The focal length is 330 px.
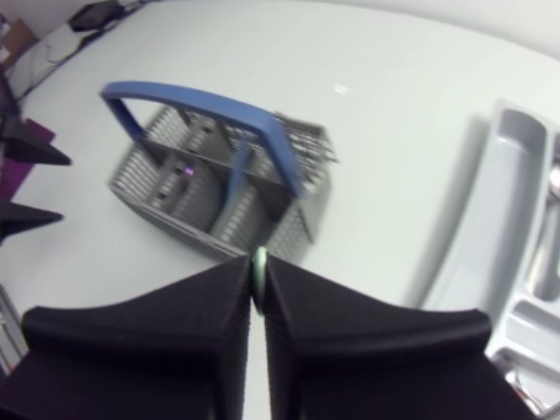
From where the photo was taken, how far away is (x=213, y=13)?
2.327 feet

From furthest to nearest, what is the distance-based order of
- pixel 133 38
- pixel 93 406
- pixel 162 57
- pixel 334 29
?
pixel 133 38 > pixel 162 57 > pixel 334 29 > pixel 93 406

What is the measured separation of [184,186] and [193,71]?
0.342m

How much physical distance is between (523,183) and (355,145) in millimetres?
247

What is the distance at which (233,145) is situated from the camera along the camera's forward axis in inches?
17.25

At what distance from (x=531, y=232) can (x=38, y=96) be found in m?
1.193

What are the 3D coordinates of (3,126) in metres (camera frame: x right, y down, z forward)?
(-0.298, -0.081, 0.254)

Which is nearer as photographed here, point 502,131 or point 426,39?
point 502,131

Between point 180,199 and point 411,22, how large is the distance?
0.546 metres

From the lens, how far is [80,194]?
1.709 feet

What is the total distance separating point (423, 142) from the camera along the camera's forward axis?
1.369 ft

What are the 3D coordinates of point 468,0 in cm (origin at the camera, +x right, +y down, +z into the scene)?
(37.3, -38.7, 46.2)

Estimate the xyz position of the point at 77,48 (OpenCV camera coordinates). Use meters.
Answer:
(-0.666, -0.518, 0.836)

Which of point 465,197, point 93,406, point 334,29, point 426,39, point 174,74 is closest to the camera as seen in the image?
point 93,406

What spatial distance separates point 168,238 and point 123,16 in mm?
866

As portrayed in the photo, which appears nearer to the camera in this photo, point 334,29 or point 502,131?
point 502,131

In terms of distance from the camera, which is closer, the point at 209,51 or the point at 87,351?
the point at 87,351

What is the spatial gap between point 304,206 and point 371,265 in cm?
12.2

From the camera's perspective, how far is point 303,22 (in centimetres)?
60.3

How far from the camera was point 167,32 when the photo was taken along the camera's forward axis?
0.717m

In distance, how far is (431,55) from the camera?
0.486 m

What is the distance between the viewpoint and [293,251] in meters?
0.335

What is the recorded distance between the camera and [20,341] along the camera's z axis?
14.69 inches
